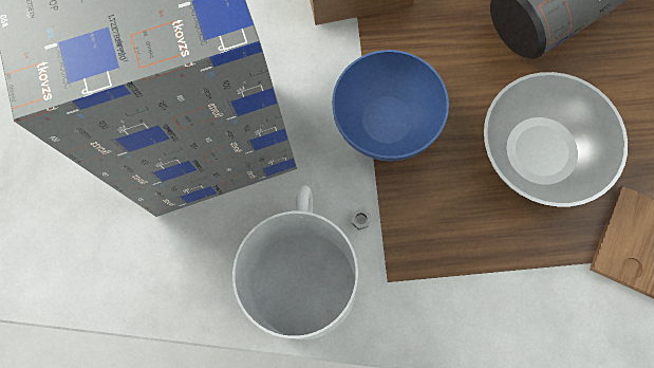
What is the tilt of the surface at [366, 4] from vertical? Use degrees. 0
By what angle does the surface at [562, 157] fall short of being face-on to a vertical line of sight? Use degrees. 0
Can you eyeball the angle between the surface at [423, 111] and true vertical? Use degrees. 49
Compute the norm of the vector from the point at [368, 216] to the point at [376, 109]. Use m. 0.104
